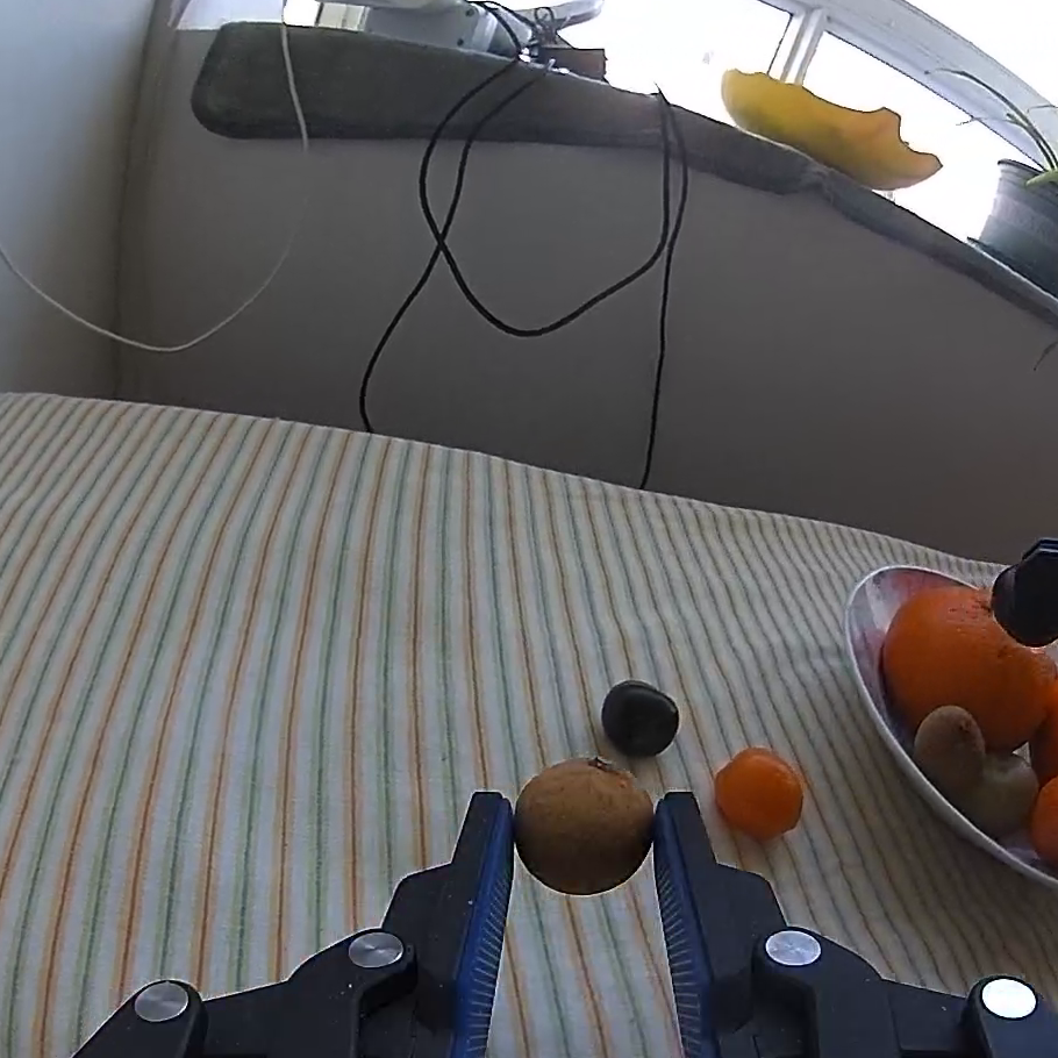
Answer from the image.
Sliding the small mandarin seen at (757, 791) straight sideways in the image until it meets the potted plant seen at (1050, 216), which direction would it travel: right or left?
right
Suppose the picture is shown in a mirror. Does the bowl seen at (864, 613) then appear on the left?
yes
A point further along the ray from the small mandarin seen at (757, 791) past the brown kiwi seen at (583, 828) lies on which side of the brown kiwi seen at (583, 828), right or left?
left
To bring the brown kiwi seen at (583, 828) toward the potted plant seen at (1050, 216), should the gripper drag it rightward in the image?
yes
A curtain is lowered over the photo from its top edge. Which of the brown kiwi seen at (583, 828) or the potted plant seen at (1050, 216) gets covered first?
the potted plant
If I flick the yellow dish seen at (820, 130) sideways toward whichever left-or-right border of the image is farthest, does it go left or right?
left
